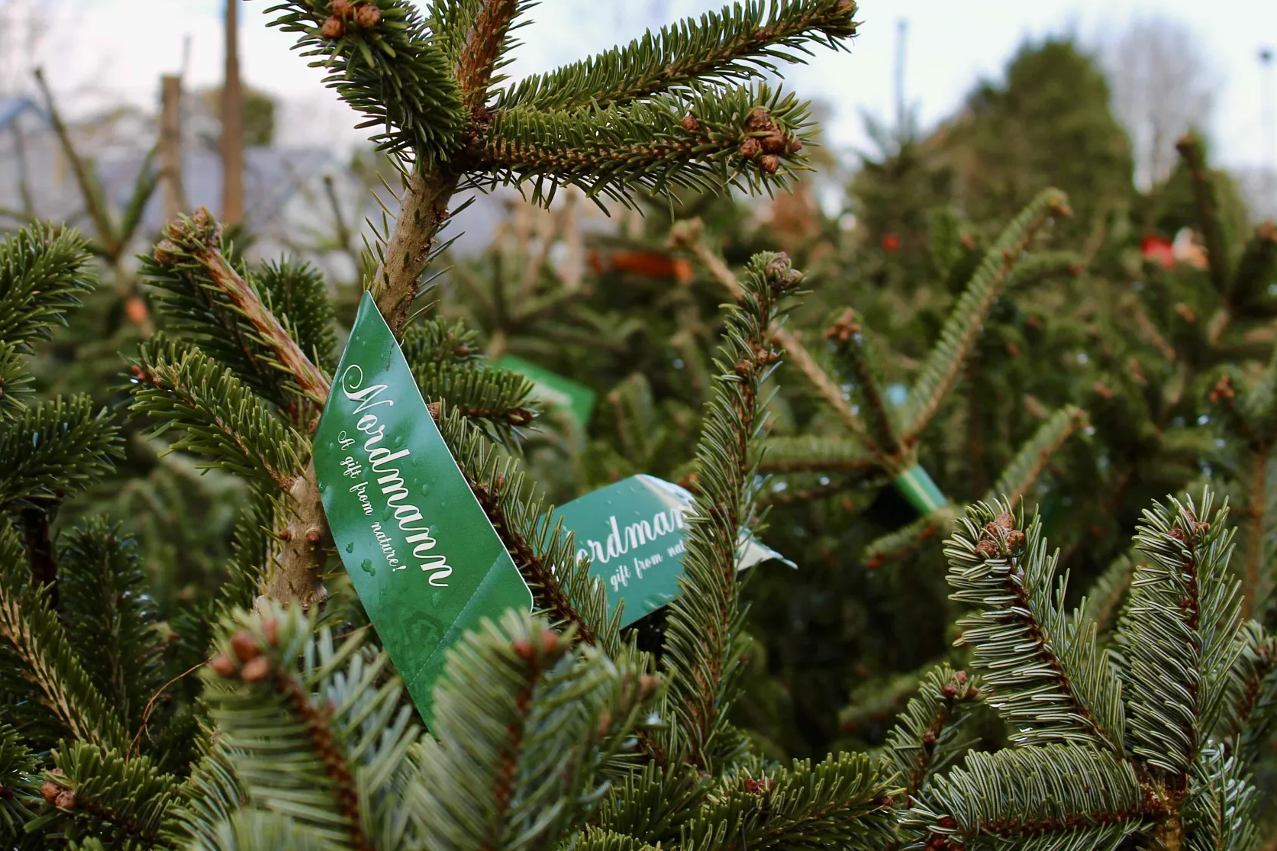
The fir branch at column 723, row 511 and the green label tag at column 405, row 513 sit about 11.4cm from each other.
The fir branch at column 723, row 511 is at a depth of 61.1cm.
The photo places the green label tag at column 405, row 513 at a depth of 58.6cm.
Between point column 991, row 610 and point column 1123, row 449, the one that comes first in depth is point column 991, row 610.
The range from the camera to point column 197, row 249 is 60.8cm.
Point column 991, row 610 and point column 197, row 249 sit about 29.3cm from each other.
